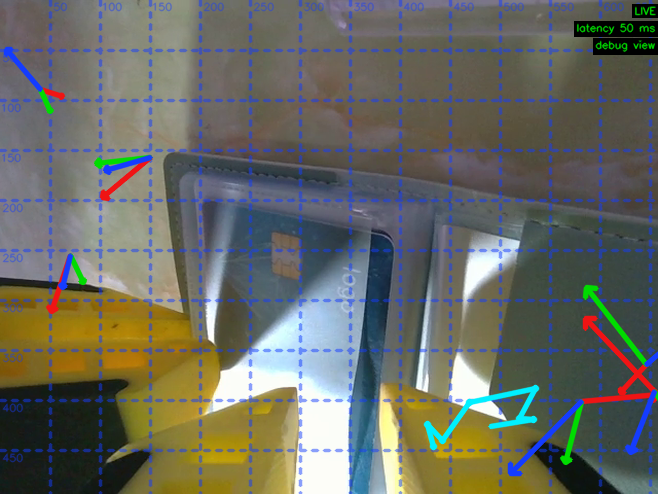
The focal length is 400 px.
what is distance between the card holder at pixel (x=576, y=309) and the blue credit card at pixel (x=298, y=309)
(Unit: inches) About 2.4 inches.
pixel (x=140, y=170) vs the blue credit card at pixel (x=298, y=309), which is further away It would be pixel (x=140, y=170).
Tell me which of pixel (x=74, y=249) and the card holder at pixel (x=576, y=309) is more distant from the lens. Probably pixel (x=74, y=249).
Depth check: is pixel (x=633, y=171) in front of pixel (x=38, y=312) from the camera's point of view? Yes.
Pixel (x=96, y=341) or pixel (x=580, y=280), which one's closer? The nearer one is pixel (x=580, y=280).
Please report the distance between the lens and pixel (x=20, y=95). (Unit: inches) Depth: 6.7 inches.
